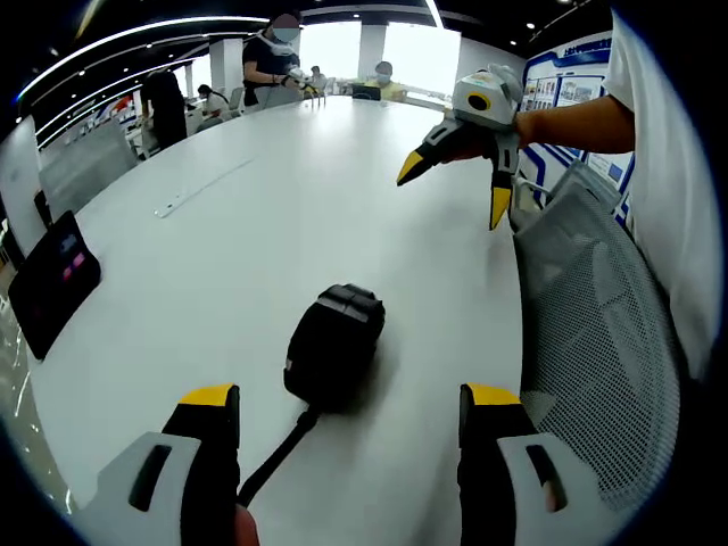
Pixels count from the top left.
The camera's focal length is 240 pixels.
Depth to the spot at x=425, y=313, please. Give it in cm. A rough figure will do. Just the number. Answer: 25
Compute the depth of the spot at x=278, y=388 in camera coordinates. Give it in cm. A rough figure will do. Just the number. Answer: 19
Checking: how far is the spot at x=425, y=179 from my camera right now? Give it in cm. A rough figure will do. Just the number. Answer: 48
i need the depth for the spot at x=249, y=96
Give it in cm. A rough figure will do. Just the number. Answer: 112
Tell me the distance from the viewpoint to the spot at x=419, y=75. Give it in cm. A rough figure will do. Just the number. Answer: 358
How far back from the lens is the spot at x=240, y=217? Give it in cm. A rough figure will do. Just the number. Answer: 34
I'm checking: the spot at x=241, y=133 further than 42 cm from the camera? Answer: Yes
